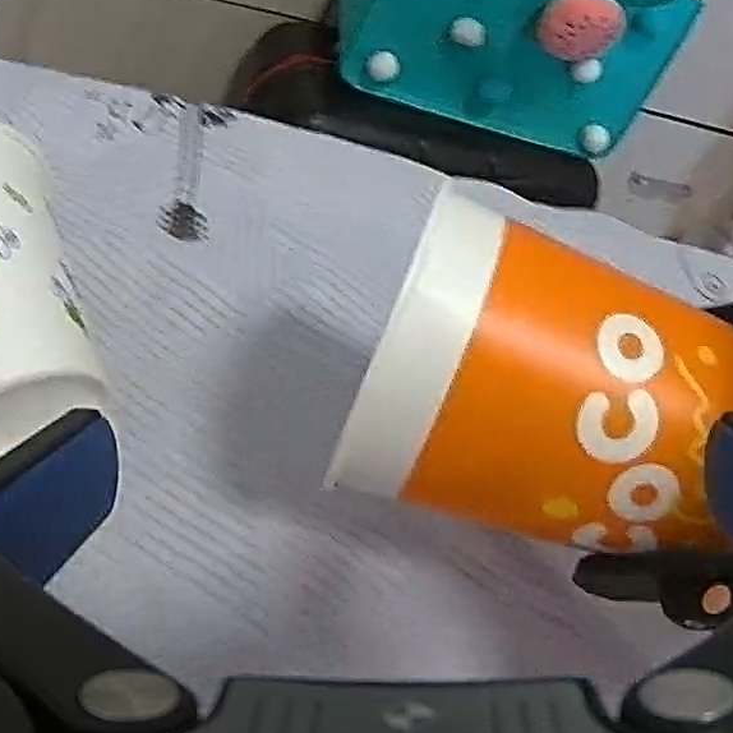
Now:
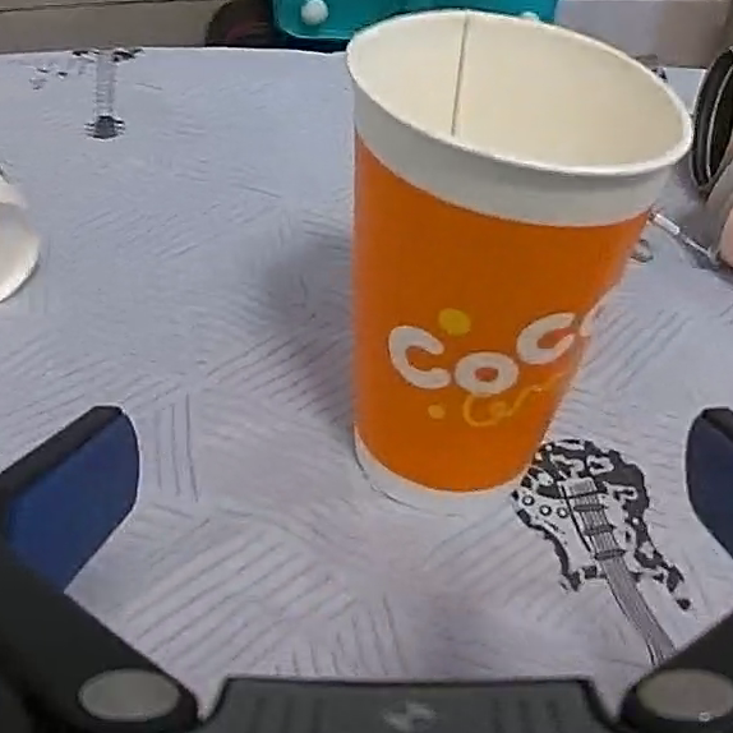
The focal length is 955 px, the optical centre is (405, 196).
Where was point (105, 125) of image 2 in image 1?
[184, 219]
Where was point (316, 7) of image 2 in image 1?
[386, 62]
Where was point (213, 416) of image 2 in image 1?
hidden
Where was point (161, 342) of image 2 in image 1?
[241, 577]
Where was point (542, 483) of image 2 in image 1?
out of view
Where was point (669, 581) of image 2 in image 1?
out of view
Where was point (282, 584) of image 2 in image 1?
out of view
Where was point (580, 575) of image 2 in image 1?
out of view
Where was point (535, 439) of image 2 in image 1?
out of view
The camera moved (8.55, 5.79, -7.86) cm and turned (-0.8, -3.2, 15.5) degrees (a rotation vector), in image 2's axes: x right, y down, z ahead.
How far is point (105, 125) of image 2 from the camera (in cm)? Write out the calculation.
Same point in image 1: (184, 219)
Lens distortion: too large to triangulate
Depth by eye: about 44.6 cm
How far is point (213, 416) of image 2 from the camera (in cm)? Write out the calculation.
Same point in image 1: hidden, so can't triangulate
Depth by eye: about 30.6 cm
